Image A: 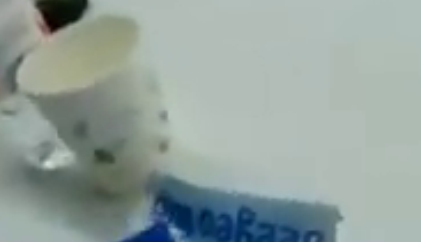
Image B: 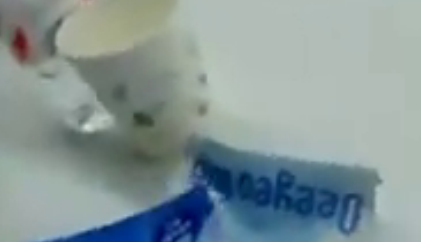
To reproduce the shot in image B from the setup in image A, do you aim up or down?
down
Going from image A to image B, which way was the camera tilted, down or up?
down
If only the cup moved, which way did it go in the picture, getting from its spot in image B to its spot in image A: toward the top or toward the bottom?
toward the bottom
